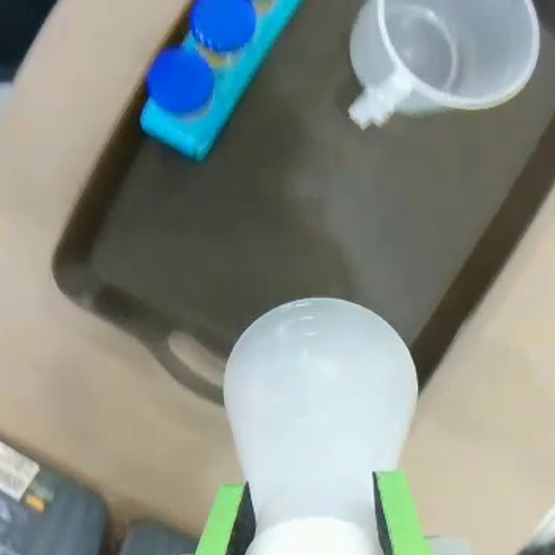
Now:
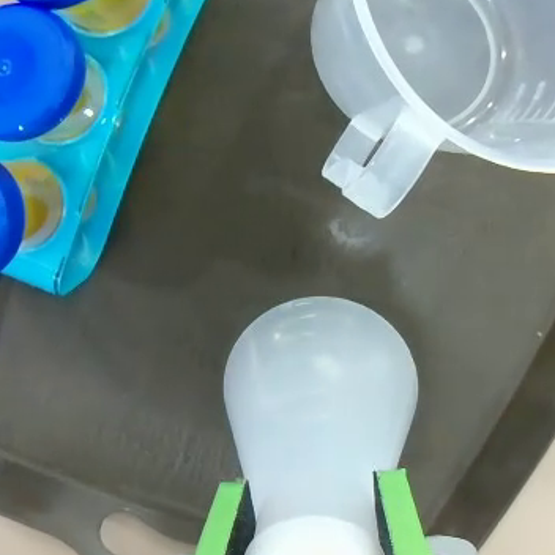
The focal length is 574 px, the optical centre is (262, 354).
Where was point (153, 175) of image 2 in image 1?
[249, 107]
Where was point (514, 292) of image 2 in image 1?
[458, 211]
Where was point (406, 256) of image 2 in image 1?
[391, 177]
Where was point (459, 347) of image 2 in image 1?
[420, 241]
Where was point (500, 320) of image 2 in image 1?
[448, 228]
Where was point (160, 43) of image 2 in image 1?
[272, 30]
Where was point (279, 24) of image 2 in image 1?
[334, 33]
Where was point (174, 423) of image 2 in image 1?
[233, 266]
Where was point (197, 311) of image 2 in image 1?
[261, 192]
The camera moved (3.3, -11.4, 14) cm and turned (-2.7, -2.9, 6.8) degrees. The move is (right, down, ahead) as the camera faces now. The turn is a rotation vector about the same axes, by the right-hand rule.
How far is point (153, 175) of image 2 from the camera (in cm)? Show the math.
In image 1: (249, 107)
Lens distortion: too large to triangulate
Depth ≈ 22.9 cm
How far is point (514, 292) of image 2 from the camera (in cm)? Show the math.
In image 1: (458, 211)
Lens distortion: too large to triangulate
Depth ≈ 25.1 cm
